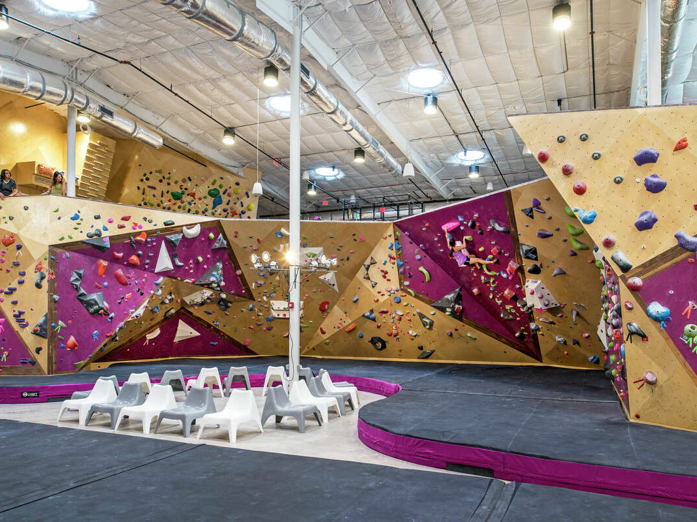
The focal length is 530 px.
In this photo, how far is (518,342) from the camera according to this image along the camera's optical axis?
11.3 m

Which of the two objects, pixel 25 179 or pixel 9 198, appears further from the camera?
pixel 25 179

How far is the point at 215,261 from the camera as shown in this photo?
12897 mm

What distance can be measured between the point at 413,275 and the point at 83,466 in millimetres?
8635

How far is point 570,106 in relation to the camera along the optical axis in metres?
12.4

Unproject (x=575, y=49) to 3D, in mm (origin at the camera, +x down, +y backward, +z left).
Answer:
(-3932, -9982, -4229)

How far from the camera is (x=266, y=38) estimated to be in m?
8.60

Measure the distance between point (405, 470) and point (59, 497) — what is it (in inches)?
105

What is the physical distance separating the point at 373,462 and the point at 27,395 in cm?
641

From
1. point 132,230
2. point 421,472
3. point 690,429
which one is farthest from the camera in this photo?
point 132,230

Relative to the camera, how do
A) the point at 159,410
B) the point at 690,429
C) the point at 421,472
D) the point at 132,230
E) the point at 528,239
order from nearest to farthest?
the point at 421,472 → the point at 690,429 → the point at 159,410 → the point at 528,239 → the point at 132,230

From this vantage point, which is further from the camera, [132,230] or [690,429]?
[132,230]

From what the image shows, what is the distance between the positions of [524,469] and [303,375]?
5116mm

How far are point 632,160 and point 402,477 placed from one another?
4.29 meters

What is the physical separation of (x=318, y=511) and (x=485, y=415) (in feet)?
10.7

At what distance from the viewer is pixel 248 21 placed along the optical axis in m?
8.13

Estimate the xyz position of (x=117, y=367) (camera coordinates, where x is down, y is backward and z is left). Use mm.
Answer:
(2287, -11457, 4982)

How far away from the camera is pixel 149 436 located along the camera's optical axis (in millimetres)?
6413

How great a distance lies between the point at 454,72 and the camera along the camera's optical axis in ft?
35.4

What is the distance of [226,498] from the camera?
3856mm

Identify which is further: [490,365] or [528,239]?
[490,365]

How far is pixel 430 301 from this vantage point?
478 inches

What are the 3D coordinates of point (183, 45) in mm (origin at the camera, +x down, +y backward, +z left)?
(-4121, -10163, 3142)
